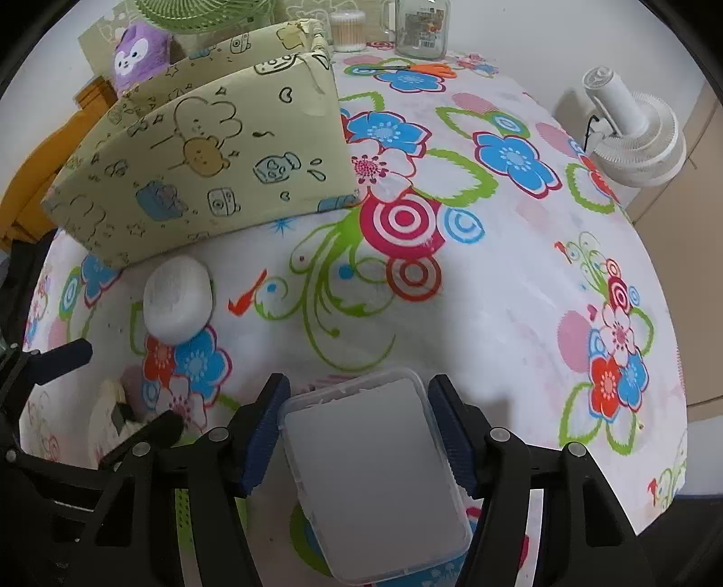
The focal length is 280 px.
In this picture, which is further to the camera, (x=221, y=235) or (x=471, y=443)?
(x=221, y=235)

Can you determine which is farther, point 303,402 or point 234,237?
point 234,237

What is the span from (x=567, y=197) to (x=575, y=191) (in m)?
0.019

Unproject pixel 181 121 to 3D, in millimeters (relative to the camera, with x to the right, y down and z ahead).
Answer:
(-75, -79, 79)

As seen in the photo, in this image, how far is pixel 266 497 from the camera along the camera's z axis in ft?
0.351

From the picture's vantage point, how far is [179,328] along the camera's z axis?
0.408 feet

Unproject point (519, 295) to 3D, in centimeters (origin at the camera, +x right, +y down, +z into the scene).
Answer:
(9.0, -0.8, 13.8)

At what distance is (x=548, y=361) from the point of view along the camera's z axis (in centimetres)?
12.3

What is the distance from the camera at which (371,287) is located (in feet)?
0.472

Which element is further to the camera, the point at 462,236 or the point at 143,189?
the point at 462,236

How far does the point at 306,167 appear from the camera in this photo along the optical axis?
0.122 m

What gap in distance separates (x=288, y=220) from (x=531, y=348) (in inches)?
6.27

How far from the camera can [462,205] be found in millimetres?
162

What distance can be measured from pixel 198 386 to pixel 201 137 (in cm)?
12.5

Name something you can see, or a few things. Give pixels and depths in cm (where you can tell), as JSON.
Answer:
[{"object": "worktop", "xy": [496, 316], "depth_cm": 13.4}, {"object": "clear plastic box", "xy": [371, 478]}]

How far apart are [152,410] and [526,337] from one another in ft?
0.712

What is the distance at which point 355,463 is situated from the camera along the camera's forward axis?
0.091 m

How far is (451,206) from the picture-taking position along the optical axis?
16.1cm
